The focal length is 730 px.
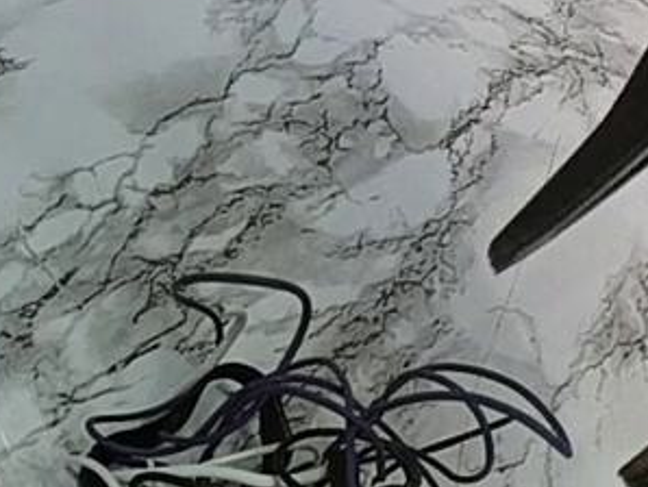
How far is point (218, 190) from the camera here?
0.228 m

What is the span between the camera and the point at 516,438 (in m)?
0.243

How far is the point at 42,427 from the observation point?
170mm

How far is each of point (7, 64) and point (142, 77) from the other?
45 mm

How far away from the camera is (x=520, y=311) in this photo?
0.887 ft

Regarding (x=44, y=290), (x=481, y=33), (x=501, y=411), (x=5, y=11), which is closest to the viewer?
(x=44, y=290)

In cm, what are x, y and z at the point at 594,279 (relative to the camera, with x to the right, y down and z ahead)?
(11.7, 1.5, 30.2)

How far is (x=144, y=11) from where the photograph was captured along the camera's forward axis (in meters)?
0.248

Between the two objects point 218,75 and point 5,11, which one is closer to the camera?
point 5,11

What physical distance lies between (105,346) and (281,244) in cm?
6.7

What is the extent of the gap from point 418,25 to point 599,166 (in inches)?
8.43

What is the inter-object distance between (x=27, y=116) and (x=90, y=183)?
0.097 feet

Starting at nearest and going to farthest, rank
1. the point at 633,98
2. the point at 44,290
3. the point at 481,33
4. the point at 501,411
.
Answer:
the point at 633,98, the point at 44,290, the point at 501,411, the point at 481,33

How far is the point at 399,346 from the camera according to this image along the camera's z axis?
0.770 feet

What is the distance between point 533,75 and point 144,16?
0.649 feet

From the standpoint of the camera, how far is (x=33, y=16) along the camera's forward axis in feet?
0.736

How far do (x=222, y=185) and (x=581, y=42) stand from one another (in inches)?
10.44

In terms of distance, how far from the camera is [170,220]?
215mm

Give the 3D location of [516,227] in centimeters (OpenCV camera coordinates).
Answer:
(3.7, -0.3, 13.7)

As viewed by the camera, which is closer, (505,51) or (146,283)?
(146,283)

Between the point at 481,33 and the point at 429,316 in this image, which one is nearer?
the point at 429,316

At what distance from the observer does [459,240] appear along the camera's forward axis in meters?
0.271

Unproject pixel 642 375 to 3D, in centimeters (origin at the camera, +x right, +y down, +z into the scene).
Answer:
(13.7, 5.4, 29.2)
